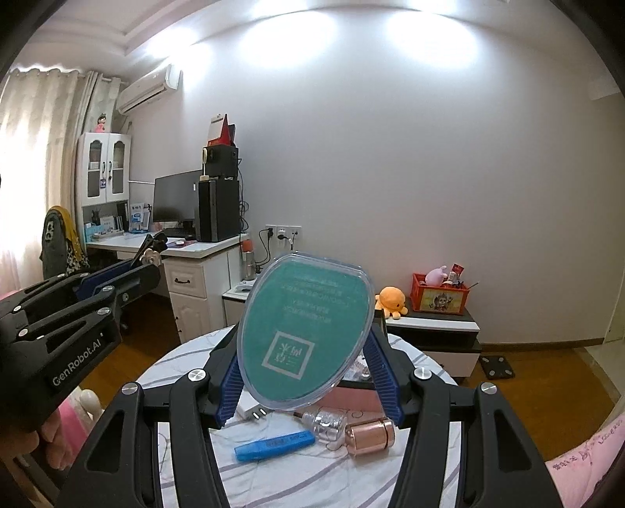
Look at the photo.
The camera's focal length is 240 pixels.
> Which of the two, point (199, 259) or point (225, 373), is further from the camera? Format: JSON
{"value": "point (199, 259)"}
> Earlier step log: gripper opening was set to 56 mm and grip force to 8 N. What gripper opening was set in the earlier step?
56 mm
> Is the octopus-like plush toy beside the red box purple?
No, it's orange.
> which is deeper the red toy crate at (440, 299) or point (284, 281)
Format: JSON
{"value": "red toy crate at (440, 299)"}
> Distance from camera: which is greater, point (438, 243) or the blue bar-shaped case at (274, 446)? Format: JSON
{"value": "point (438, 243)"}
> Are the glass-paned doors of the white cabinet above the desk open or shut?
They are shut.
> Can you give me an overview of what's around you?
I'm in a room with plain pale walls, with a white-covered round table in front of my gripper holding a few small items. A white desk with a monitor and black speaker-like boxes stands to the left under an air conditioner. Further right, a low cabinet holds a plush toy and a box of odds and ends.
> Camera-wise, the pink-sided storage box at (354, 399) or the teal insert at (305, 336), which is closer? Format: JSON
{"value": "teal insert"}
